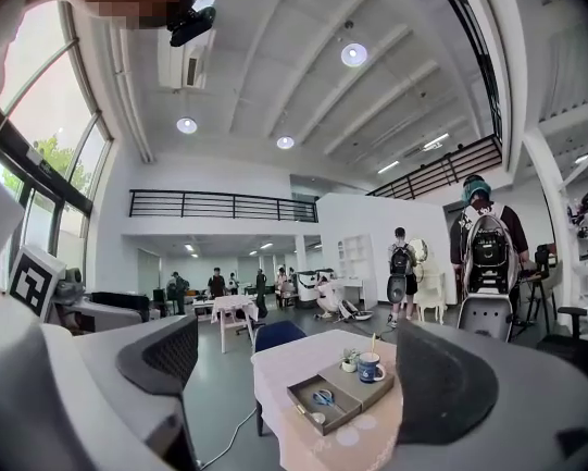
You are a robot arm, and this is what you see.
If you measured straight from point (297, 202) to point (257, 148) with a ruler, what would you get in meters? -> About 2.52 m apart.
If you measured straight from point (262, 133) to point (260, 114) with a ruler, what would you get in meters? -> About 0.81 m apart.
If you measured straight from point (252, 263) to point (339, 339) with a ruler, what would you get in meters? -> About 7.74 m apart.
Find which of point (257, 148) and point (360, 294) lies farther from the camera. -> Point (257, 148), I'd say.
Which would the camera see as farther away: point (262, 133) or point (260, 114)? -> Point (262, 133) sits farther back.
